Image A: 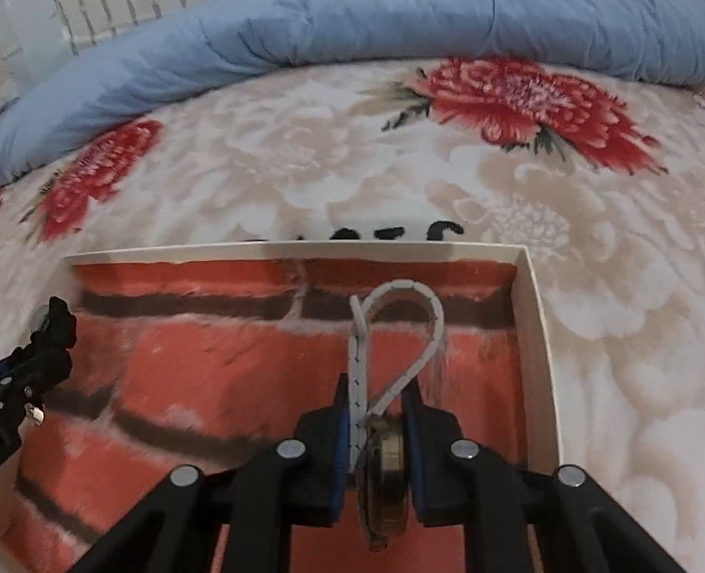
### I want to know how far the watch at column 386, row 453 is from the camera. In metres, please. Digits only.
0.08

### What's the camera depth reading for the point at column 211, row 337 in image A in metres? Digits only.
0.19

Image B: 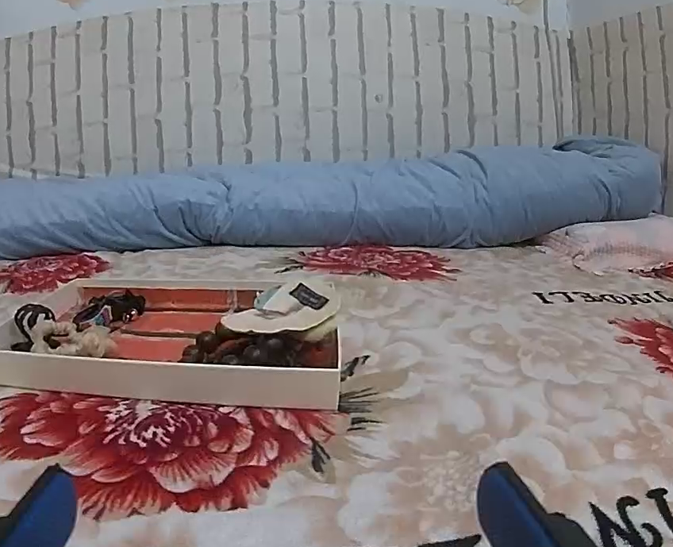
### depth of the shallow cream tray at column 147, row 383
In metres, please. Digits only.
0.35

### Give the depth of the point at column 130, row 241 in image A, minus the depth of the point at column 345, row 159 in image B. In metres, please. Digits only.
-1.10

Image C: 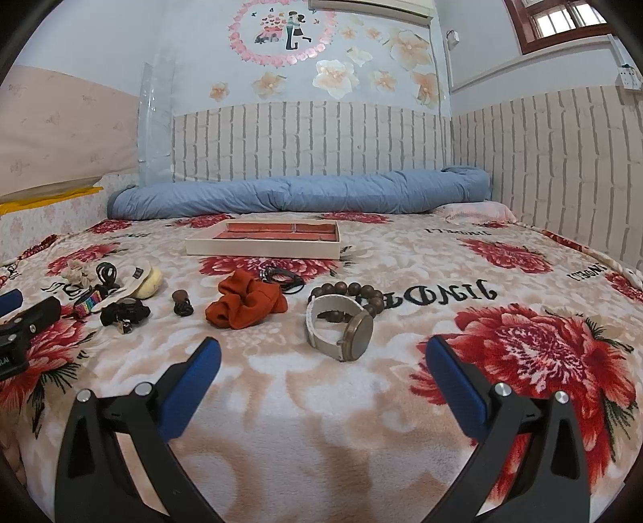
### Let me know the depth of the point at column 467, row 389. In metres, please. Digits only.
0.07

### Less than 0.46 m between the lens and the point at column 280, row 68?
no

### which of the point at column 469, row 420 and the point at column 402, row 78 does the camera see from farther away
point at column 402, row 78

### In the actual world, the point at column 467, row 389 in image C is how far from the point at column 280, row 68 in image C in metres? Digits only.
1.68

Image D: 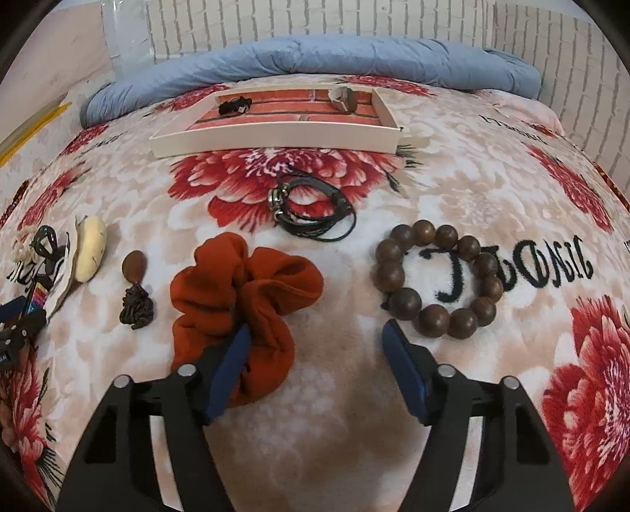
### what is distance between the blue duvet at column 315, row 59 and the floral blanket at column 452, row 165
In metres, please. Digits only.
0.65

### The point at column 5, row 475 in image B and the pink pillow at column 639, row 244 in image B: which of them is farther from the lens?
pink pillow at column 639, row 244 in image B

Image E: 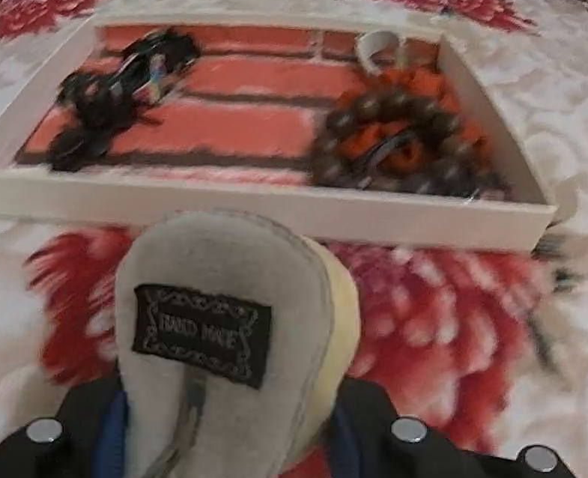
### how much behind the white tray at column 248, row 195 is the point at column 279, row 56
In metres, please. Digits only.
0.17

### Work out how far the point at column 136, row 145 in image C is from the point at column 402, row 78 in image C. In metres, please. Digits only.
1.77

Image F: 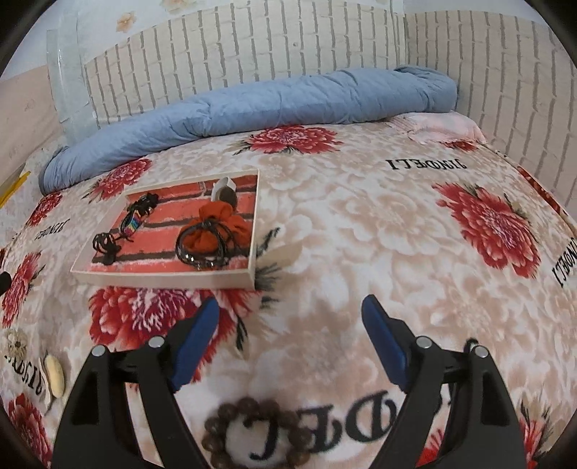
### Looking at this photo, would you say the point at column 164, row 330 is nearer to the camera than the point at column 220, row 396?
no

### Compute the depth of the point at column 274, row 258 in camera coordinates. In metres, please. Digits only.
0.29

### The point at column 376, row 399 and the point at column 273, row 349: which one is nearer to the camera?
point at column 376, row 399

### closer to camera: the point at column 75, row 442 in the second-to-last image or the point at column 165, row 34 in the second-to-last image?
point at column 75, row 442 in the second-to-last image

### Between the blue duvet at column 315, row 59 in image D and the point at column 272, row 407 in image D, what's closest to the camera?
point at column 272, row 407 in image D

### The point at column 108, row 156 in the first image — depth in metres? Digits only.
0.38

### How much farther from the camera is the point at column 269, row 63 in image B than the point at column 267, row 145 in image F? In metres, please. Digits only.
0.70

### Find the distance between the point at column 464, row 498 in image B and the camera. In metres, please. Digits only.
0.25

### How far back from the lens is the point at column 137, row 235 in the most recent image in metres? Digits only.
0.34

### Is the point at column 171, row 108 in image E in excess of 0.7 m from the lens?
no

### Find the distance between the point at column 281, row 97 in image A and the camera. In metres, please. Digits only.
0.37

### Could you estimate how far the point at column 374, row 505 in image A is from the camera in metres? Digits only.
0.08

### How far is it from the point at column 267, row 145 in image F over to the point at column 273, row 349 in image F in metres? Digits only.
0.52

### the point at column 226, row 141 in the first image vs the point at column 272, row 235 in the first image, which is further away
point at column 226, row 141 in the first image

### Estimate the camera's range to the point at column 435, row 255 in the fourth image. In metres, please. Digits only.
0.16

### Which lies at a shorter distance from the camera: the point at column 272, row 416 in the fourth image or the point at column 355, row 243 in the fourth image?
point at column 272, row 416 in the fourth image

